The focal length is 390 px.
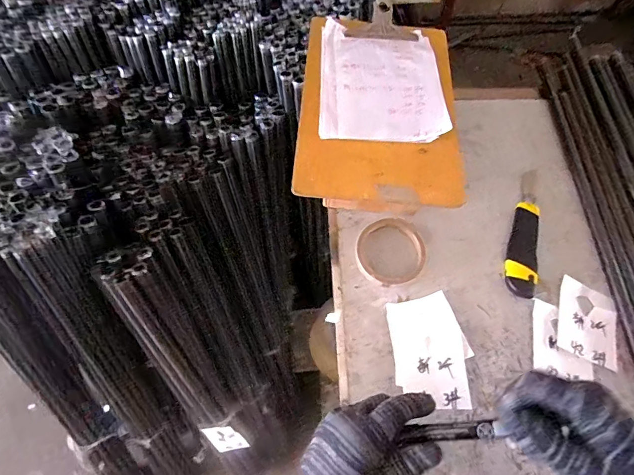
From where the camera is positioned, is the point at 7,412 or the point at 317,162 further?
the point at 7,412

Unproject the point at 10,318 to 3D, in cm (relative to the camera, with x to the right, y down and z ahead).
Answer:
(-43.9, 11.5, 57.7)

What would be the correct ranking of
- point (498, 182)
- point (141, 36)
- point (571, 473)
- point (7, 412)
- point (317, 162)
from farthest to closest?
point (7, 412), point (141, 36), point (498, 182), point (317, 162), point (571, 473)

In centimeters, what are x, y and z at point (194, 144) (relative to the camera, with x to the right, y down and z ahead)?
(-21.3, -16.2, 67.8)

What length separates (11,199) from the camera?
0.57 metres

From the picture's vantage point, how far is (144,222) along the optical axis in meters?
0.62

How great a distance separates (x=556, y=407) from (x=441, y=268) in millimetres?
253

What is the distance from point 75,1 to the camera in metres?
0.66

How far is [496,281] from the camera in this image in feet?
1.66

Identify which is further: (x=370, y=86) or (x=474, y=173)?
(x=474, y=173)

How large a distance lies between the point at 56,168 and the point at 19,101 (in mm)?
173

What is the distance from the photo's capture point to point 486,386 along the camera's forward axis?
1.498 ft

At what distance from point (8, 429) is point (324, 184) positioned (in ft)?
4.24

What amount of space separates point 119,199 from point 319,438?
0.50m

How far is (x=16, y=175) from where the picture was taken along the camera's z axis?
23.41 inches

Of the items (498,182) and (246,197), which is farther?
(246,197)

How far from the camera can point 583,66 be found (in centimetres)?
65.1

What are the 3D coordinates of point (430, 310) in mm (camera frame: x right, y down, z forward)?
(142, 90, 481)

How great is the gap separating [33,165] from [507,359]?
2.351 ft

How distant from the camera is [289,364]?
3.180 ft

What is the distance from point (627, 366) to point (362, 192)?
0.39 m

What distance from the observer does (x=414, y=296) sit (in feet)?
1.63

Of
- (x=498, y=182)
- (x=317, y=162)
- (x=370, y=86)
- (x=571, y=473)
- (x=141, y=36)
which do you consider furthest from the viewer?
(x=141, y=36)
